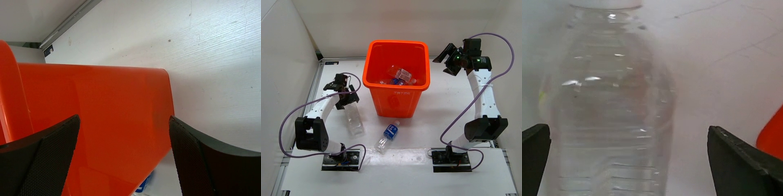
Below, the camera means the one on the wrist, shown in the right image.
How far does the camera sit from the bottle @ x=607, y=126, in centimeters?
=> 24.2 centimeters
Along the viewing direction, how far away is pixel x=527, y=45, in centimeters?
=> 19.8 centimeters
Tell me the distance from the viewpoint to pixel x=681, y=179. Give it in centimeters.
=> 28.7 centimeters
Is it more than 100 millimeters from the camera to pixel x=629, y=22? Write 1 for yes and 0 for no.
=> 1
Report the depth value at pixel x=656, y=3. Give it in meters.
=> 0.199 meters
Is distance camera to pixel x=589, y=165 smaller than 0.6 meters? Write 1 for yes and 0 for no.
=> 1
